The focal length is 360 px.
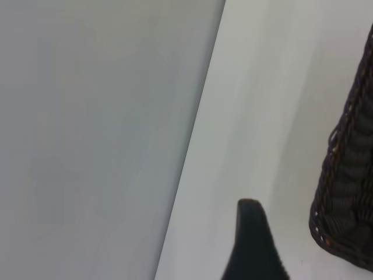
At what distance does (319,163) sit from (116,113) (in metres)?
0.338

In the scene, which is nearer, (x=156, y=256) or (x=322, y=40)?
(x=322, y=40)

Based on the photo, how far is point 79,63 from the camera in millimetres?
554

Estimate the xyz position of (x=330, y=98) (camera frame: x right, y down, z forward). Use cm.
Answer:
(20.7, -6.8, 53.2)

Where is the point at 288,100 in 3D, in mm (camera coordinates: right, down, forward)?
(157, -70, 575)

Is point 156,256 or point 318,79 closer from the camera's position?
point 318,79

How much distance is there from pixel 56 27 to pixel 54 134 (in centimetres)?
15.8

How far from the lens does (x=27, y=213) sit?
0.560 meters

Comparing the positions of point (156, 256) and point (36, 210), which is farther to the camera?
point (156, 256)

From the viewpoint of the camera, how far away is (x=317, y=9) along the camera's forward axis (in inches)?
22.32

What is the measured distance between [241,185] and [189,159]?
0.125m

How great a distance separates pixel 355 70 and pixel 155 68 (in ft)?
1.072

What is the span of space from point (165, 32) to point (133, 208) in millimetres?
334

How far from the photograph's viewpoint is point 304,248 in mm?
534

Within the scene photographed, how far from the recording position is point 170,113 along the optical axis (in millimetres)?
688

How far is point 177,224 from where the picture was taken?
2.229 ft

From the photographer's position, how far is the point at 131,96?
62.6cm

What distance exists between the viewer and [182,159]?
725 mm

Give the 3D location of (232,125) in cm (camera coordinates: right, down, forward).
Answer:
(7.5, -3.4, 63.2)

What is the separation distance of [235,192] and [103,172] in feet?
0.767

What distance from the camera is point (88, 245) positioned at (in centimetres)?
64.5
